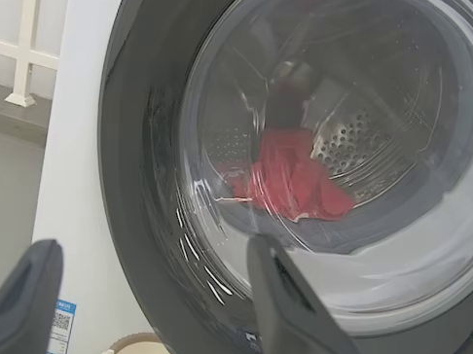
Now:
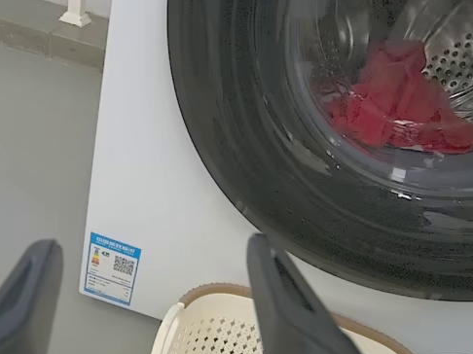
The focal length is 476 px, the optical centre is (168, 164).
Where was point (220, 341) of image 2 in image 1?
out of view
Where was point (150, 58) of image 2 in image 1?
[85, 139]
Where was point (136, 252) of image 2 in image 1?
[72, 307]
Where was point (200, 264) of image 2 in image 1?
[128, 317]
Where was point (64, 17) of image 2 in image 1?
[10, 97]
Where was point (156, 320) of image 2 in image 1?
out of view
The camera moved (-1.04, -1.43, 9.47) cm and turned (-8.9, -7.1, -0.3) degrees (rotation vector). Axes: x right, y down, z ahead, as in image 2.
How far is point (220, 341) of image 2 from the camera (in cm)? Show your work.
In image 1: out of view, so can't triangulate
Estimated depth ≈ 55.7 cm
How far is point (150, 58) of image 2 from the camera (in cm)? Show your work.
In image 1: (85, 139)
Lens distortion: small
Without the rotation = (85, 139) rotated by (8.9, 7.1, 0.3) degrees = (144, 64)
Parallax in x = 144 - 150 = -6 px, too small to triangulate
Estimated depth ≈ 43.2 cm
